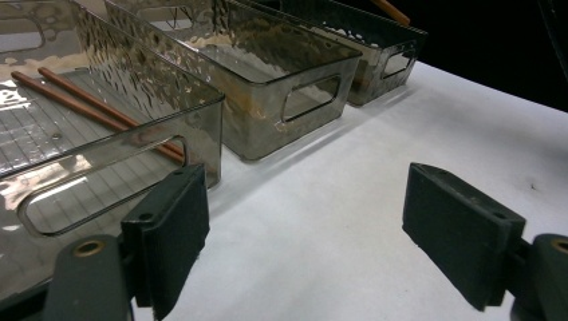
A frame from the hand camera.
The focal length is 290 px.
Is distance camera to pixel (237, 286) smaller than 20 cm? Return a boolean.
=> true
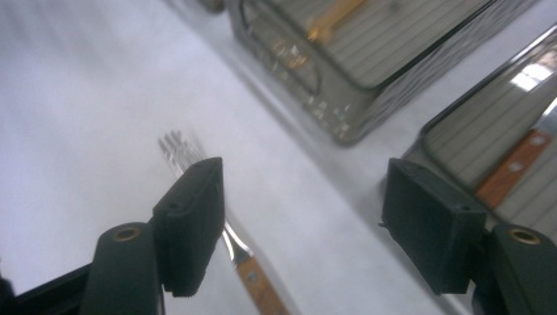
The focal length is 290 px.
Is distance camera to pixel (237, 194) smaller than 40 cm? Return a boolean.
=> true
